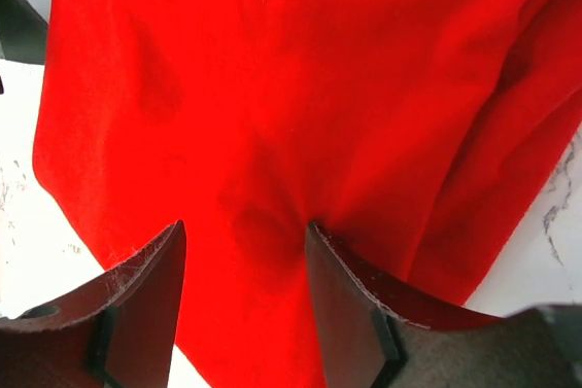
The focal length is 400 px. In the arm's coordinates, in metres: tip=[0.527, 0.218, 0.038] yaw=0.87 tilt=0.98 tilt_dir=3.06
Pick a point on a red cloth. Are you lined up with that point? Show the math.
Red cloth: at (248, 84)
Where the gripper would land if lowered vertically: (277, 225)
Offset right in the image ≈ -0.012 m
Offset up in the image ≈ 0.056 m
Image right, in the arm's axes = (cos(yaw), sin(yaw)) = (cos(0.87), sin(0.87)) = (0.645, 0.764)
Image up, in the arm's axes = (-sin(yaw), cos(yaw)) = (-0.764, 0.645)
Move = offset right * image right + offset up * image up = -0.012 * (0.645, 0.764) + 0.056 * (-0.764, 0.645) = (-0.051, 0.027) m
New position = tip + move = (0.527, 0.218) + (-0.051, 0.027) = (0.476, 0.245) m
Distance to move = sqrt((-0.051)^2 + 0.027^2) = 0.058 m
Lined up (within 0.02 m)? 0.058 >= 0.02, so no
